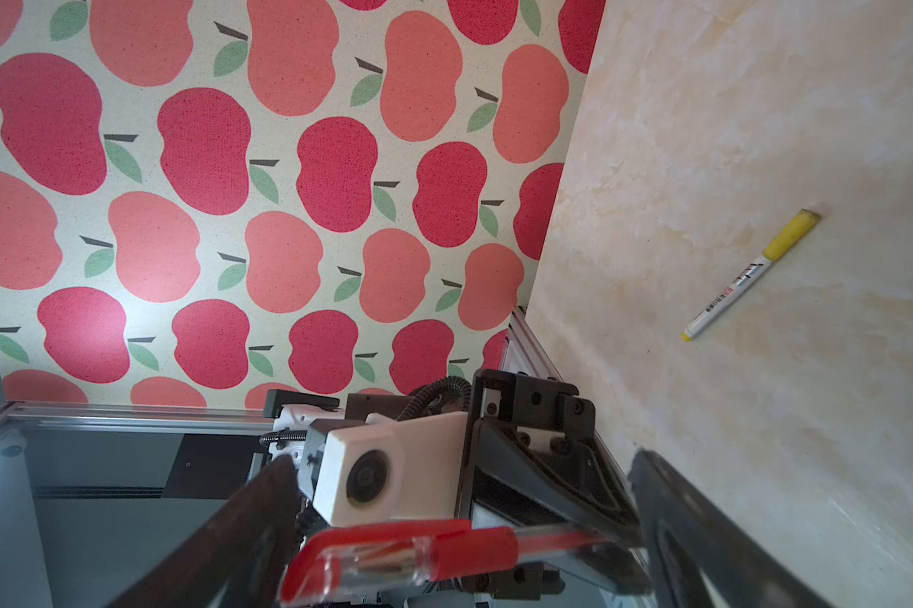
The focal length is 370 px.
Operator: Which way to the yellow cap seen at column 802, row 223 from the tool tip, left or right?
Robot: right
Operator: Suppose you drive the end effector forward by 10 inches. Would you still come up short of the yellow cap seen at column 802, row 223? True or false?
Robot: False.
